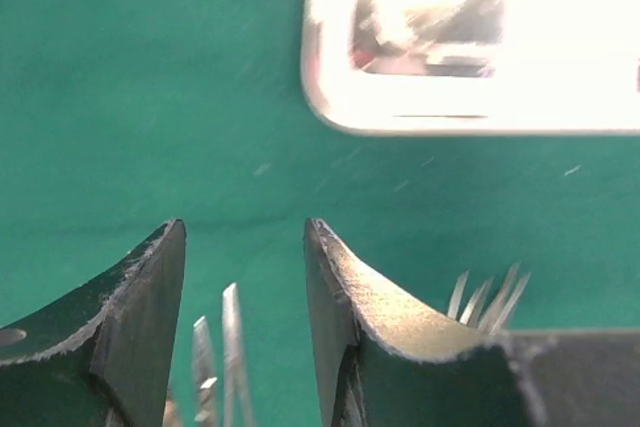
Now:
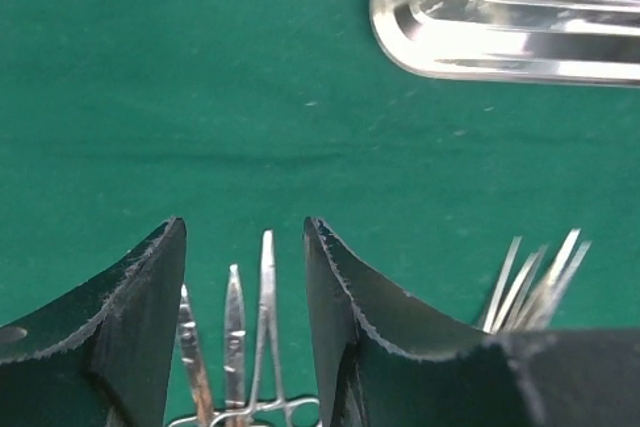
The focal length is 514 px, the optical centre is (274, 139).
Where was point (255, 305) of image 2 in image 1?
[221, 357]
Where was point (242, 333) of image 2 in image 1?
[212, 381]
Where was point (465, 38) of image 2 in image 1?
[398, 103]
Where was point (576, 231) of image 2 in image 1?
[517, 264]
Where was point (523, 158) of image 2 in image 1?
[460, 204]
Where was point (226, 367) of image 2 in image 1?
[197, 417]
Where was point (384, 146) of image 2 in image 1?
[331, 203]
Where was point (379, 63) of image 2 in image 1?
[321, 130]
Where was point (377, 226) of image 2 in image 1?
hidden
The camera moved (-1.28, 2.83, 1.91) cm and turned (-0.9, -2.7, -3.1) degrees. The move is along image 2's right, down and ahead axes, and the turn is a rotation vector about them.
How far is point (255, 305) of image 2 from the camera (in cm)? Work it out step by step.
Match in image 1: (221, 357)
Lens distortion: small
With the camera's turn undone = (221, 357) rotated by (0.9, 2.7, 3.1) degrees = (234, 344)
Parallax in y = 344 - 305 = 39 px
Pixels from centre = 344 - 139 = 205 px
Depth = (focal length * move down - pixels from centre * move ahead) / parallax = (514 * 2.83 - 205 * 1.91) / 39 = (1454.62 - 391.55) / 39 = 1063.07 / 39 = 27.3 cm
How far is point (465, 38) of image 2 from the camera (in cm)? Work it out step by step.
Match in image 1: (398, 103)
Lens distortion: small
With the camera's turn undone = (398, 103) rotated by (0.9, 2.7, 3.1) degrees = (426, 102)
Parallax in y = 102 - 38 = 64 px
Pixels from centre = 102 - 139 = -37 px
Depth = (focal length * move down - pixels from centre * move ahead) / parallax = (514 * 2.83 - (-37) * 1.91) / 64 = (1454.62 - (-70.67)) / 64 = 1525.29 / 64 = 23.8 cm
